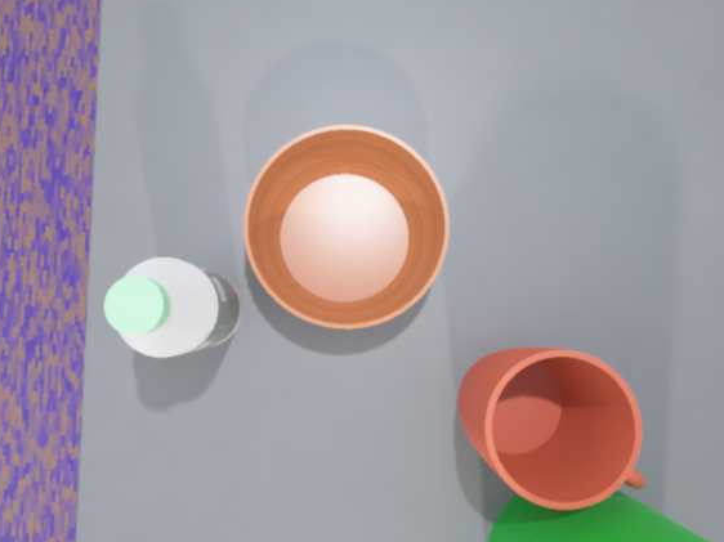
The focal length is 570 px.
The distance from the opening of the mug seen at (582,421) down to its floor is 0.10 m.
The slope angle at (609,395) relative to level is 89°.
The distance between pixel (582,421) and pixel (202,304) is 0.28 m.
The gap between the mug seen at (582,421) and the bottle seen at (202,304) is 0.17 m.
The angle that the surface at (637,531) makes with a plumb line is 1°.
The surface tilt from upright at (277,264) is 26°.
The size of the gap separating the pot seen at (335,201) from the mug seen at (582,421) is 0.07 m.
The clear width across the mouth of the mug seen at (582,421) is 0.09 m.
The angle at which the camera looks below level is 85°.
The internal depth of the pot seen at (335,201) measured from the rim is 0.06 m.
